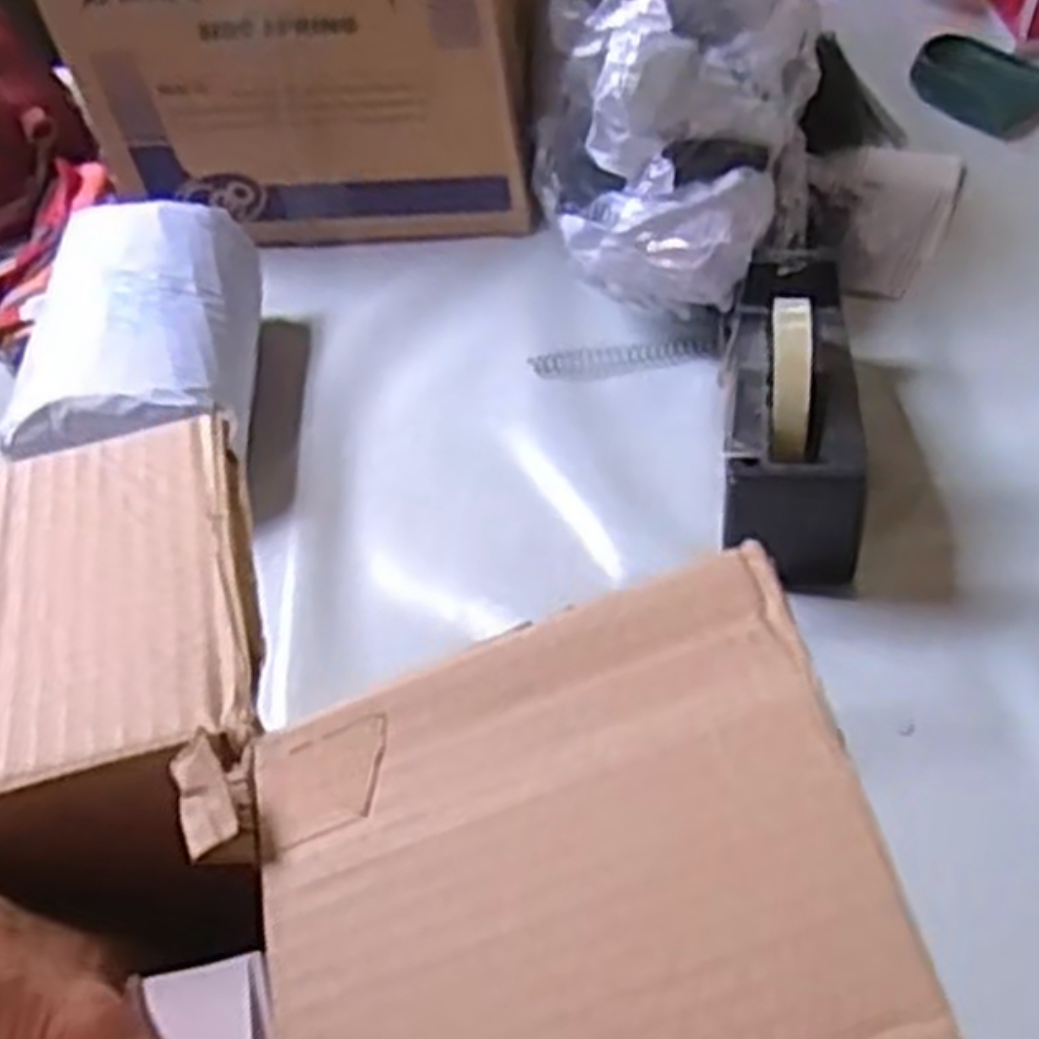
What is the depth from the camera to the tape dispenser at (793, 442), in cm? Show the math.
Edge pixels: (795, 252), (793, 592)
Physical size across the line of sight ≈ 19.9 cm
Size in the image = √((795 − 793)² + (592 − 252)²) = 340 px
Focal length ≈ 1220 px
Distance = focal length × physical size ÷ size in the image = 1220 × 19.9 ÷ 340 = 71.4 cm
